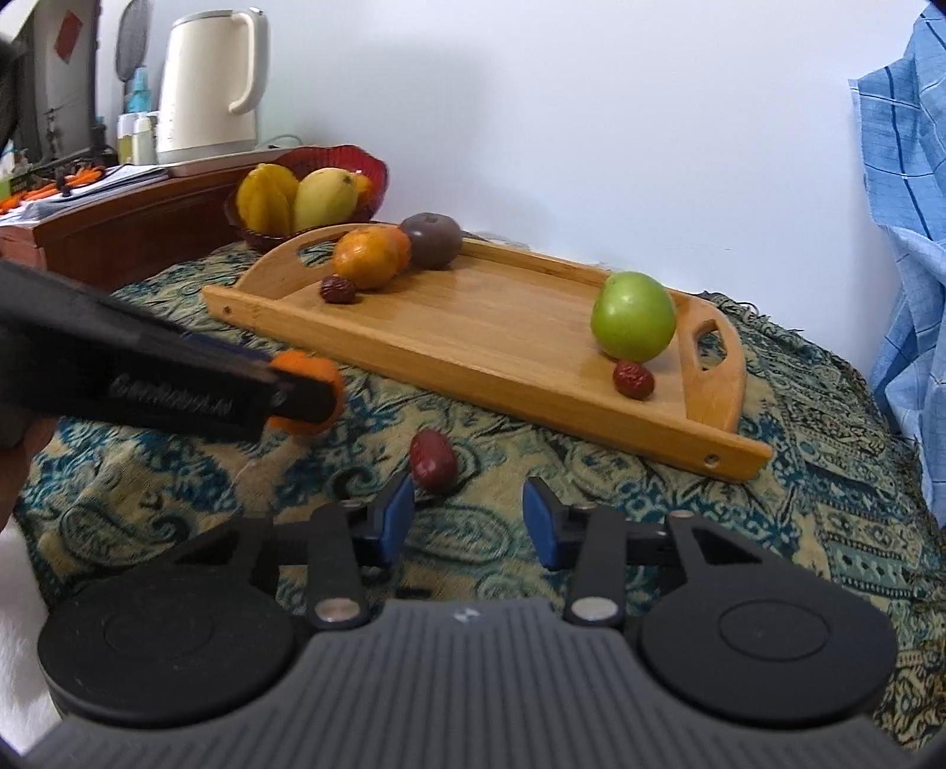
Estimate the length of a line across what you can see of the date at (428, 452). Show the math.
Real size ≈ 2.9 cm
Edge pixels: (419, 431), (445, 492)
Size in pixels = √((445 - 419)² + (492 - 431)²) = 66 px
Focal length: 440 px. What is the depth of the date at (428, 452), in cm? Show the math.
Distance = focal length · real size / size in pixels = 440 · 2.9 / 66 = 19.3 cm
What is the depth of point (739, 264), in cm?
53.2
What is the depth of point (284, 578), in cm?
13.1
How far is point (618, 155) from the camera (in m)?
0.538
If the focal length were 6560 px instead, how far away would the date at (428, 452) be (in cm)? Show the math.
Distance = focal length · real size / size in pixels = 6560 · 2.9 / 66 = 288.2 cm
